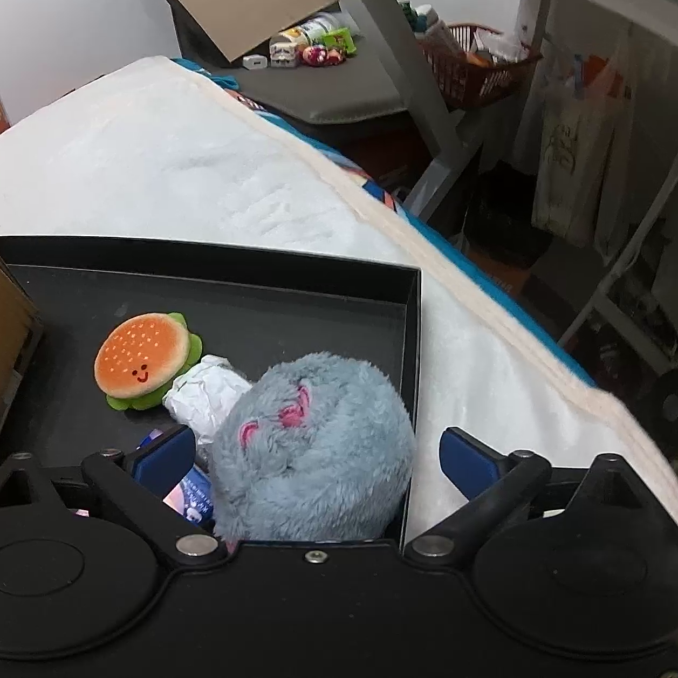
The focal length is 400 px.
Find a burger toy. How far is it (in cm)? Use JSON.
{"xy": [139, 360], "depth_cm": 19.7}
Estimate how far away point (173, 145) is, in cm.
36.9
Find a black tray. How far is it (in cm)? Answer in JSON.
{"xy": [259, 309], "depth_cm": 24.8}
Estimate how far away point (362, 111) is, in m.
0.463
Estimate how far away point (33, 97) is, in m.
1.059
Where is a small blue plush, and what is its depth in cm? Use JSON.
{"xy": [313, 454], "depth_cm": 13.7}
